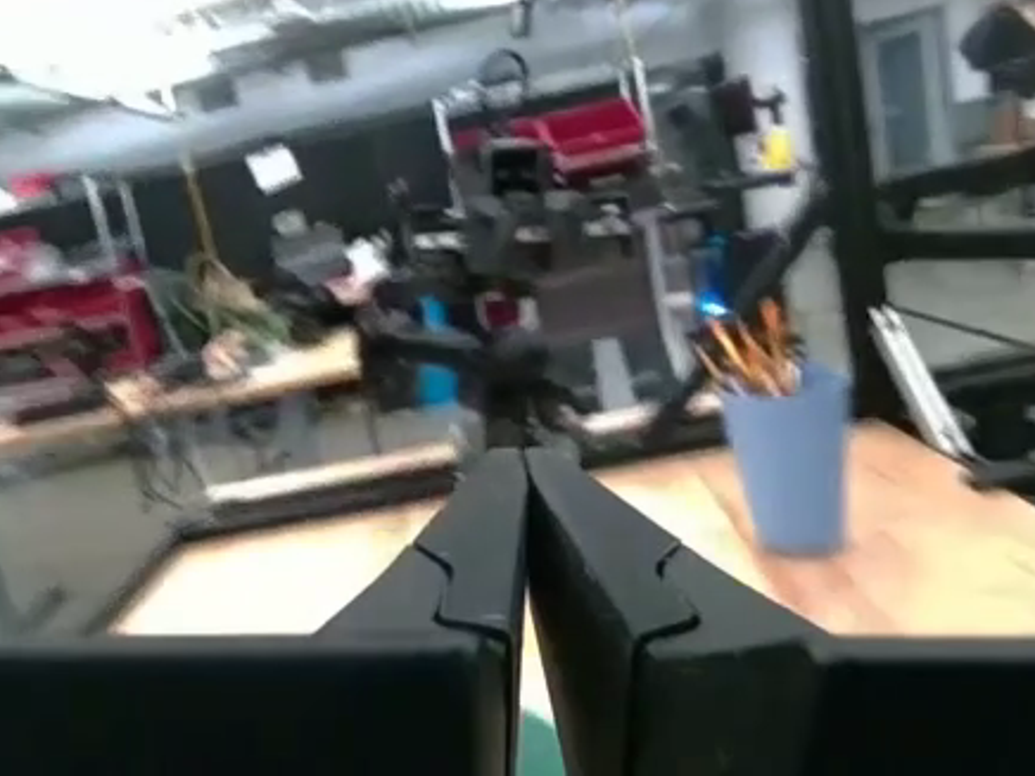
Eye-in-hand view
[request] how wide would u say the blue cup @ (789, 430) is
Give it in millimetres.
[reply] 68 millimeters
